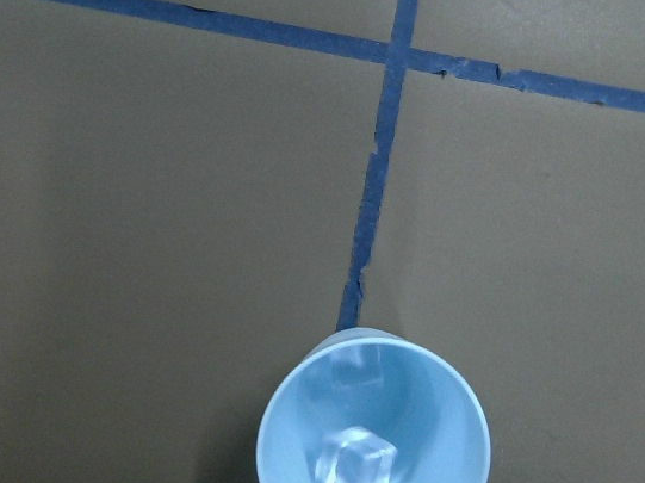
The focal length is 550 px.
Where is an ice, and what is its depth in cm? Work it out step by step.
Position in the image: (355, 462)
Edges: (321, 454), (391, 470)
Size in pixels = √((391 - 321)² + (470 - 454)²) = 72 px
Actual size ≈ 3.1 cm
Depth = focal length · actual size / size in pixels = 550 · 3.1 / 72 = 23.7 cm
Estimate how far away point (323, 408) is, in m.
0.257
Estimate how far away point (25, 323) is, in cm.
26.1
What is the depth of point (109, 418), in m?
0.262
